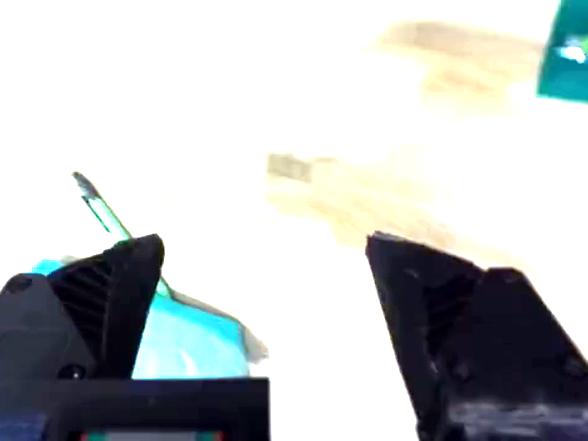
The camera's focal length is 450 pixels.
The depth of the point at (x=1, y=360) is 12.3 cm.
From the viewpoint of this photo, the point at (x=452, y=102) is 34.4 cm away.
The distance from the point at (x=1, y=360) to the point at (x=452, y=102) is 32.6 cm.
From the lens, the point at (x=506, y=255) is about 36.3 cm away.
